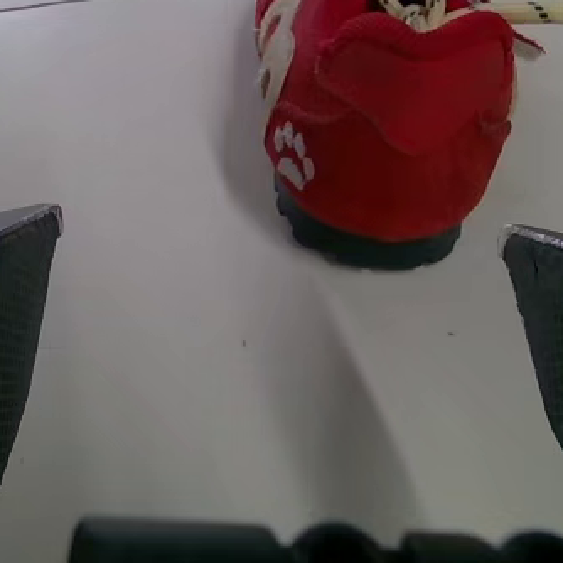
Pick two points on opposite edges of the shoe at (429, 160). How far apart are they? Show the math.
Real size ≈ 6.1 cm
Opposite edges: (389, 266), (490, 5)
Size in pixels = √((490 − 389)² + (266 − 5)²) = 280 px
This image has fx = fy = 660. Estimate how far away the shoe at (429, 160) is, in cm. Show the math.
Distance = focal length × real size ÷ size in pixels = 660 × 6.1 ÷ 280 = 14.4 cm
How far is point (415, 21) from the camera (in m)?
0.15
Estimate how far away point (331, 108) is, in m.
0.15
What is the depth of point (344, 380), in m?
0.13
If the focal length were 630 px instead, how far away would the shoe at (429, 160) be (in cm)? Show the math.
Distance = focal length × real size ÷ size in pixels = 630 × 6.1 ÷ 280 = 13.7 cm
